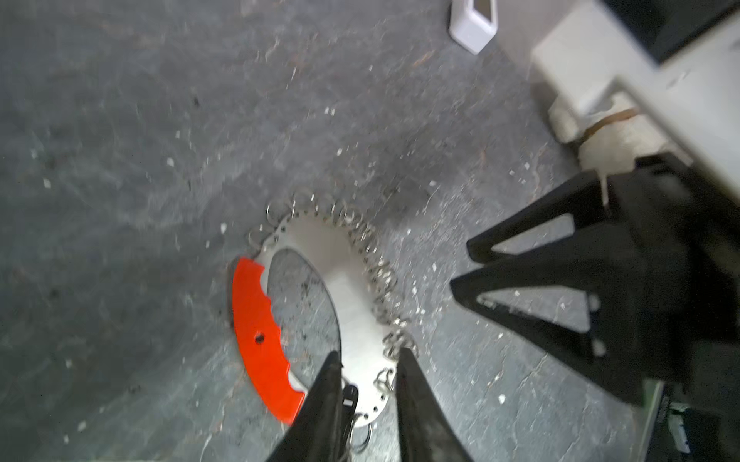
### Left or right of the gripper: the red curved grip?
Left

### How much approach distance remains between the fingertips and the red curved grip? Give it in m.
~0.08 m

